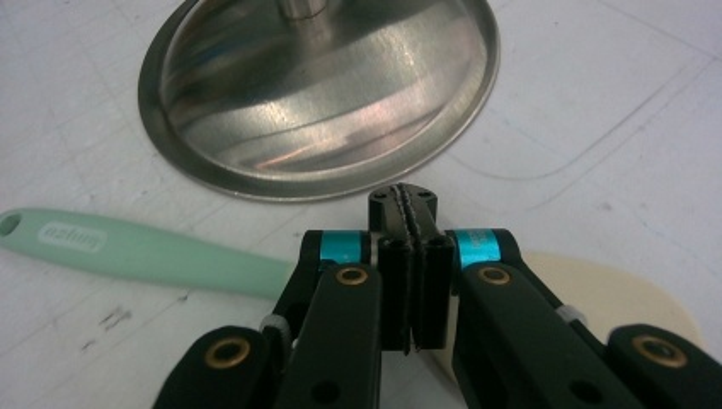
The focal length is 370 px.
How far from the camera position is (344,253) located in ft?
0.266

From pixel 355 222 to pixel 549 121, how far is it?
7.2cm

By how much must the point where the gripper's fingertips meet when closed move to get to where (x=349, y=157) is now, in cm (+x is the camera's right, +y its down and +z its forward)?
(-1.2, -2.1, 0.5)

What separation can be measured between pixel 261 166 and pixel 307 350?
8.1cm

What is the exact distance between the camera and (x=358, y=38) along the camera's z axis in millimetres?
137

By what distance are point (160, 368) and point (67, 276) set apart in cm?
4.6

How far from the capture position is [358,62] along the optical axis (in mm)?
132

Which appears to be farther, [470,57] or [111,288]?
[470,57]

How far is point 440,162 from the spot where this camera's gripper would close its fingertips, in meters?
0.026

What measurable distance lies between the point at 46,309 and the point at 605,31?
0.688 ft

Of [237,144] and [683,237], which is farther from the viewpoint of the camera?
[237,144]

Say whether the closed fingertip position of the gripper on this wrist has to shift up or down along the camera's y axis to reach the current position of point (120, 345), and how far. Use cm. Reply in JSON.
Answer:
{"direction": "down", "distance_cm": 3.2}

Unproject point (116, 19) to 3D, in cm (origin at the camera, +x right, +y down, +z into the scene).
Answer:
(-11.6, -8.8, 17.5)

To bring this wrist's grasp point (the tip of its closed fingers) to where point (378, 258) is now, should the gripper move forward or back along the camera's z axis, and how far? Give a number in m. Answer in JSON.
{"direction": "back", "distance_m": 0.037}

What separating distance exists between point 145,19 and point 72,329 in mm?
141

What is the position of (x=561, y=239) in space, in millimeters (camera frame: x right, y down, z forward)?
(56, 10, 102)

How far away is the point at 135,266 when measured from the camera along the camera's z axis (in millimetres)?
109

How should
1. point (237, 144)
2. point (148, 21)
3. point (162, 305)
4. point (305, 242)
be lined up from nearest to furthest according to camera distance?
point (305, 242) < point (162, 305) < point (237, 144) < point (148, 21)

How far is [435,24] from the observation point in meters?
0.138

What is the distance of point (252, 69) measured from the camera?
0.140 meters

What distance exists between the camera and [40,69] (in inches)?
6.41

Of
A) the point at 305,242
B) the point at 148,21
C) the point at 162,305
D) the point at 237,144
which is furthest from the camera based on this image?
the point at 148,21

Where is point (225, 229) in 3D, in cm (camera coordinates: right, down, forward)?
(-4.2, 0.8, 11.5)

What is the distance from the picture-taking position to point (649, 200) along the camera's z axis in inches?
4.12

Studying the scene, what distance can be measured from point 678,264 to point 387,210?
7.8cm

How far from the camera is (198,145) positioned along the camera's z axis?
0.419 ft

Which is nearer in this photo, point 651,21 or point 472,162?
point 472,162
